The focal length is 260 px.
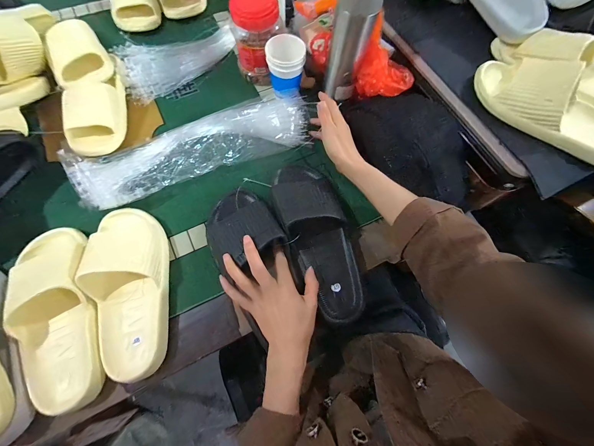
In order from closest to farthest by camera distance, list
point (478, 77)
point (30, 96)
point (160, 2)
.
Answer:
point (478, 77) < point (30, 96) < point (160, 2)

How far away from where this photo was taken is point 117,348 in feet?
1.17

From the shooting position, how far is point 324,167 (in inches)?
18.93

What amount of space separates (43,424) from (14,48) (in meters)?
0.62

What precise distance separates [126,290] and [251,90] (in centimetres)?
45.7

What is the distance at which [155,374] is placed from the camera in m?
0.37

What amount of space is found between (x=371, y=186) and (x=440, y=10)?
400 millimetres

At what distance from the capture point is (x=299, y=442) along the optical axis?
292 mm

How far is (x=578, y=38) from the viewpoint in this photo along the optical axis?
0.39 m

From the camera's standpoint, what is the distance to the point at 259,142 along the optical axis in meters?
0.48

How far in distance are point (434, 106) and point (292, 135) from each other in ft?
0.82

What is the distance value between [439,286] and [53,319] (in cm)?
54.2

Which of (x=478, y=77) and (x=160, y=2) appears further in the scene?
(x=160, y=2)

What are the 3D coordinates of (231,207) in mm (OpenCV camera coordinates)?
(-107, -25, 421)

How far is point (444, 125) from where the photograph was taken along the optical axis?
1.382 ft

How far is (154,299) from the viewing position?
37.5cm

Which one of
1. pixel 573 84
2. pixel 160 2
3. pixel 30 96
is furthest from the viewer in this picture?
pixel 160 2

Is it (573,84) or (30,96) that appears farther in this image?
(30,96)

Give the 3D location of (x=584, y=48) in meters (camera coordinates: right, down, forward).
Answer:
(0.432, -0.263, 0.386)

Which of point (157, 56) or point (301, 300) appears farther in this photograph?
point (157, 56)

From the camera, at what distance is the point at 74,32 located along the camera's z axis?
48.2 centimetres

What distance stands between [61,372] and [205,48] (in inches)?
25.10

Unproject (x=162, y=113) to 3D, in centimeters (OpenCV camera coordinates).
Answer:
(-27.7, -22.6, 52.8)
